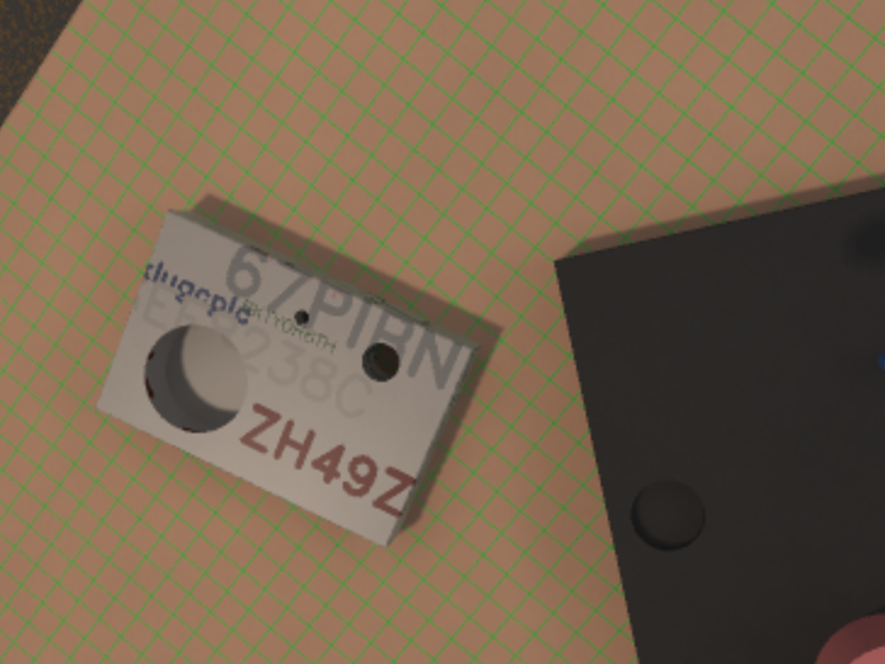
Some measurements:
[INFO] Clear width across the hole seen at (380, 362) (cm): 1.0cm
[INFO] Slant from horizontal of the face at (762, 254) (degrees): 0°
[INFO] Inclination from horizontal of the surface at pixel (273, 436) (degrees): 0°
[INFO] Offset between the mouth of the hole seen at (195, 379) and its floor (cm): 1.3cm
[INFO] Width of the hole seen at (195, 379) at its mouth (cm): 3.0cm
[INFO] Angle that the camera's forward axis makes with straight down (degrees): 12°
